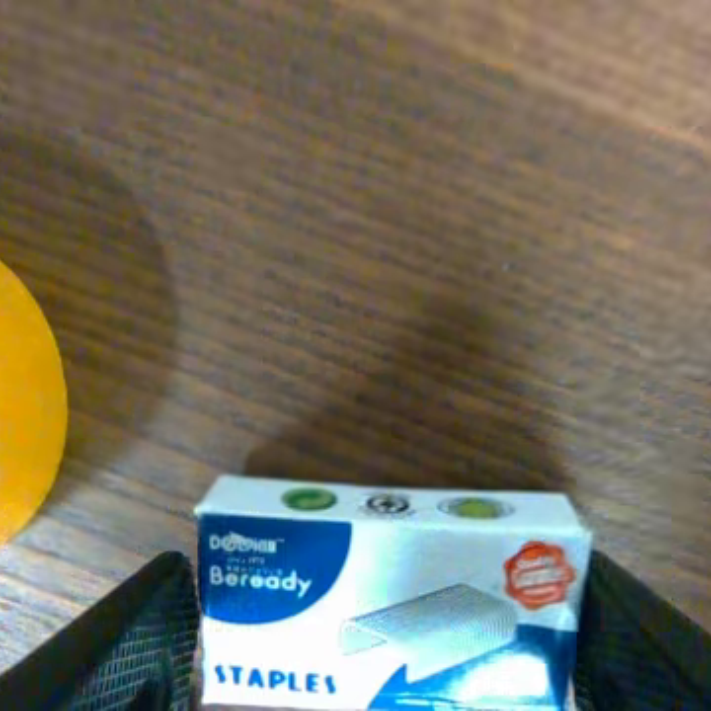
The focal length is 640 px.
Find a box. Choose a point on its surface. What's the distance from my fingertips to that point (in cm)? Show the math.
Where the fingertips would meet: pixel (381, 584), depth ≈ 9.5 cm
Box: pixel (390, 595), depth ≈ 8.3 cm
Forward = object depth − fingertip depth = 8.3 − 9.5 = -1.2 cm
Right of the fingertips ≈ 0.1 cm
Down from the fingertips ≈ -0.3 cm
Total distance = √(forward² + right² + down²) = √((-1.2)² + 0.1² + (-0.3)²) = 1.2 cm
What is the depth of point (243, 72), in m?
0.091
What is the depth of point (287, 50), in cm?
9.1
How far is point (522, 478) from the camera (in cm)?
9.9
